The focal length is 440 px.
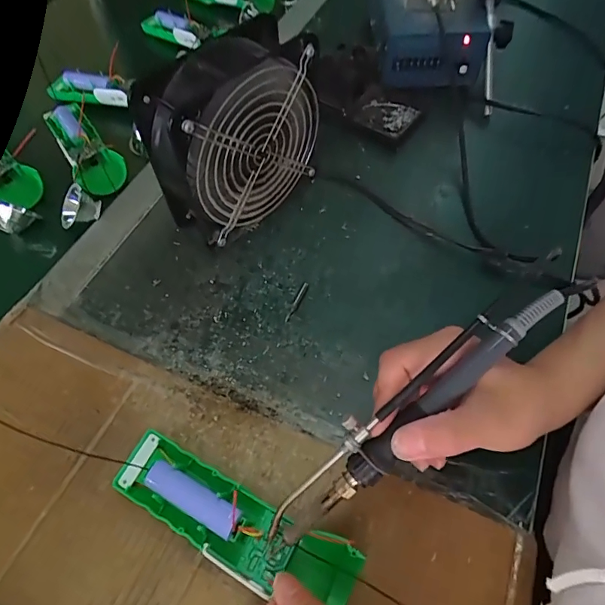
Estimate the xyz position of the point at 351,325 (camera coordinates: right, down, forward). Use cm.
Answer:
(4.1, 1.9, 37.0)

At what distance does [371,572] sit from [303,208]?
29.7 cm

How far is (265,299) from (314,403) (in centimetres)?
9.9

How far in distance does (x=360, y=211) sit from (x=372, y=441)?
0.796 feet

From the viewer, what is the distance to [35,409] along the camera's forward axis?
0.321 meters

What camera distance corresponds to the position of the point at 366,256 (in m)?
0.399

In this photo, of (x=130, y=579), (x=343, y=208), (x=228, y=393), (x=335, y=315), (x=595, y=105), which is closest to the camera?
(x=130, y=579)

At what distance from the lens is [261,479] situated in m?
0.301

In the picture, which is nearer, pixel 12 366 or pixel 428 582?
pixel 428 582

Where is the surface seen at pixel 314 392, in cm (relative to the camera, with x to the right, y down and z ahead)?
(1.0, 6.9, 33.9)

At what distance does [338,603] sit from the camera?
9.97 inches

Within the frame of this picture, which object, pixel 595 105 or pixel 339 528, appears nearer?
pixel 339 528

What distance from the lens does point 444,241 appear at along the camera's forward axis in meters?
0.400

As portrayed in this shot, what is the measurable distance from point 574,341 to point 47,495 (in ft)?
1.188

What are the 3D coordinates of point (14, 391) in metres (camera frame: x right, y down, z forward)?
(-0.212, 0.066, 0.325)

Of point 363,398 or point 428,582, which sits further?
point 363,398

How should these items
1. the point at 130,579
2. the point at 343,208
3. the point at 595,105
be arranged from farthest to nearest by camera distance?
the point at 595,105, the point at 343,208, the point at 130,579

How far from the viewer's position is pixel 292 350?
356mm

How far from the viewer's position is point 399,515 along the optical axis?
0.290 metres

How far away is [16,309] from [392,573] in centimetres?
33.8

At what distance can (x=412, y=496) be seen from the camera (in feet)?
0.965

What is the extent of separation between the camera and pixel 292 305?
1.226ft

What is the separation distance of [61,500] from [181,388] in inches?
4.05
